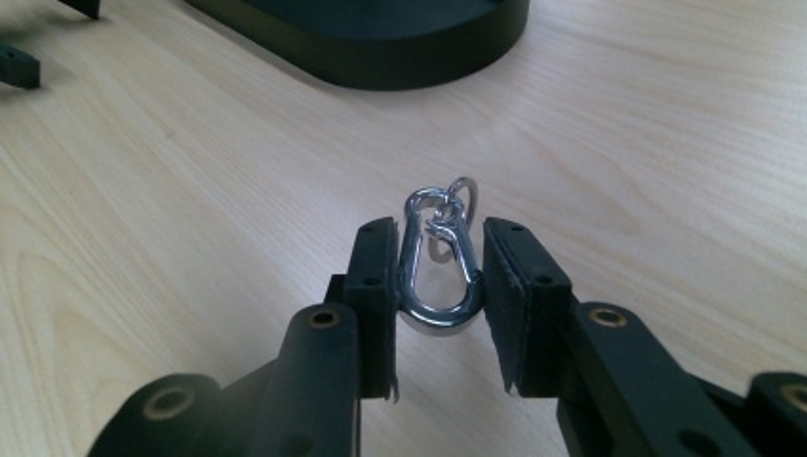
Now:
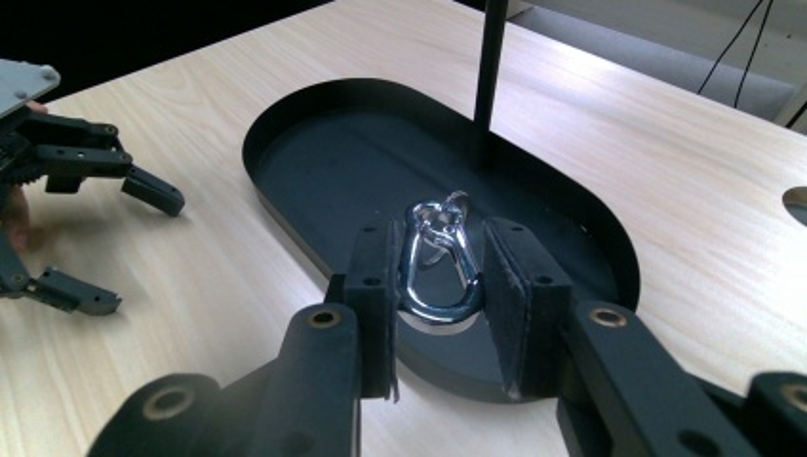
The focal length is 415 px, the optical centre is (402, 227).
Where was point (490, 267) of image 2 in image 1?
on the gripper
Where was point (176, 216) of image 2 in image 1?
[97, 18]
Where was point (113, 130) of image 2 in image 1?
out of view
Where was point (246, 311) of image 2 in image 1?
[169, 70]
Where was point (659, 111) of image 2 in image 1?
out of view
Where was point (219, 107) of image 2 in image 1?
out of view
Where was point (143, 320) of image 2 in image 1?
[69, 90]
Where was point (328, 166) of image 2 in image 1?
out of view
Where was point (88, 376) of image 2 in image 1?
[18, 131]
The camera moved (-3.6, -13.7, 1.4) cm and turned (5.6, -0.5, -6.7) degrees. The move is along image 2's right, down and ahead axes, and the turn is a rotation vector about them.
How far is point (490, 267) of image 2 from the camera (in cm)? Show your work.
In image 1: it moves with the camera, so can't triangulate
Estimated depth ≈ 9.7 cm
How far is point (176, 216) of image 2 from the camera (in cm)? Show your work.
In image 1: (97, 18)
Lens distortion: small
Corrected for the turn = (97, 18) rotated by (-5.6, 0.5, 6.7) degrees = (139, 36)
Disparity in y = 36 - 216 = -180 px
Pixels from centre = 36 - 227 = -191 px
Depth = (focal length · move down - pixels from centre · move ahead) / disparity = (415 · (-13.7) - (-191) · 1.4) / (-180) = (-5685.5 - (-267.4)) / (-180) = -5418.1 / (-180) = 30.1 cm
